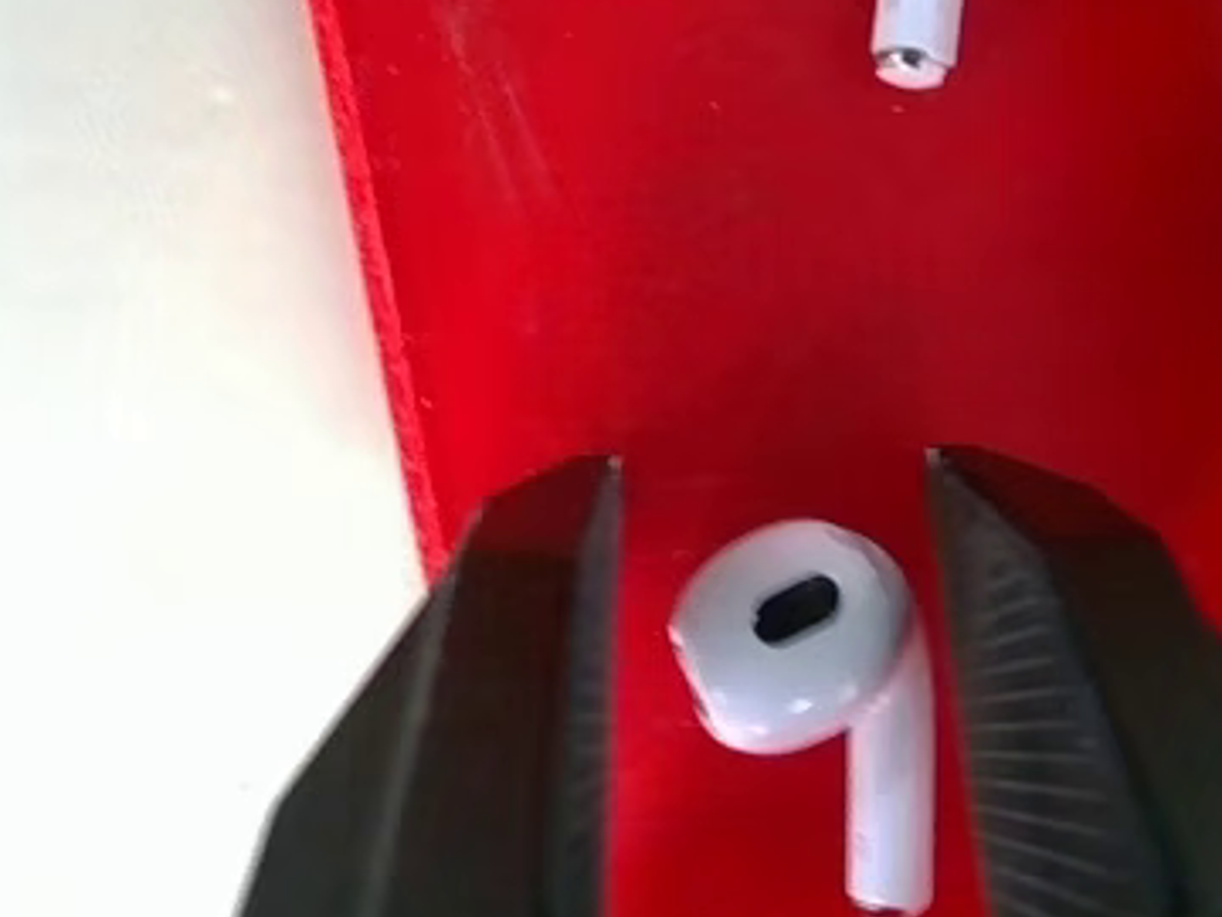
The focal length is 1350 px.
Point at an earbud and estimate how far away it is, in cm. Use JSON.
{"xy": [799, 633], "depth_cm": 9.7}
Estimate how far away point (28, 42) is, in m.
0.12
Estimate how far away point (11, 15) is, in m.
0.12
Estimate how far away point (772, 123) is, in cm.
11.7
